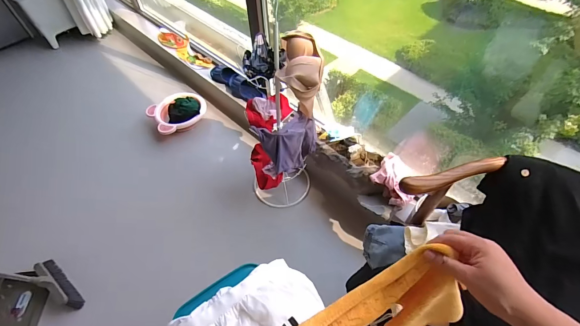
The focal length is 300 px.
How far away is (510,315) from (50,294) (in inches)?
59.89

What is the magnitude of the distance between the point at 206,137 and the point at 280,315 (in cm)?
123.9

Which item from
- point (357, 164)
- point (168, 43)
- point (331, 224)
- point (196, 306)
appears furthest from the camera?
point (168, 43)

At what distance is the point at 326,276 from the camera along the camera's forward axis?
53.71 inches

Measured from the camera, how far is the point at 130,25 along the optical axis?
2268 millimetres

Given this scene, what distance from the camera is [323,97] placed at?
1.766 meters

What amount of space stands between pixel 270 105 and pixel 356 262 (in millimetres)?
782

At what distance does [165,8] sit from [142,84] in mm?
866

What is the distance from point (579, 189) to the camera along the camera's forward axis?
623mm

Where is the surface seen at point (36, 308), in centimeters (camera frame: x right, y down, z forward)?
(-101.5, 58.5, 118.7)

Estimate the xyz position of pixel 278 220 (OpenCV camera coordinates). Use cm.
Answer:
(-5.7, 29.2, 150.2)

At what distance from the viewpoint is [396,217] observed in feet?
3.903

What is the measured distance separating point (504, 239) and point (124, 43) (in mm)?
2686

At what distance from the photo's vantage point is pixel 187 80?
2018 millimetres

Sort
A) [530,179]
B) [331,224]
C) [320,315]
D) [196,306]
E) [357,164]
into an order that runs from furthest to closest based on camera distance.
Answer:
1. [331,224]
2. [357,164]
3. [196,306]
4. [530,179]
5. [320,315]

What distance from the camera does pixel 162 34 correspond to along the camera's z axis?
2056 mm

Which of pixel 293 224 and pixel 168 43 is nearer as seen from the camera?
pixel 293 224

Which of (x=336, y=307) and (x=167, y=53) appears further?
(x=167, y=53)

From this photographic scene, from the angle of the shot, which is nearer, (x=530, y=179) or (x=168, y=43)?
(x=530, y=179)

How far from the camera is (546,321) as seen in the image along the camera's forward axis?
1.010 ft

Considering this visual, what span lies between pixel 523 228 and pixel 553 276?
10.3cm

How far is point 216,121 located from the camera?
1.760m

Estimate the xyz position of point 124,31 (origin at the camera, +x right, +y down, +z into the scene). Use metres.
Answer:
(-1.292, -1.028, 2.313)
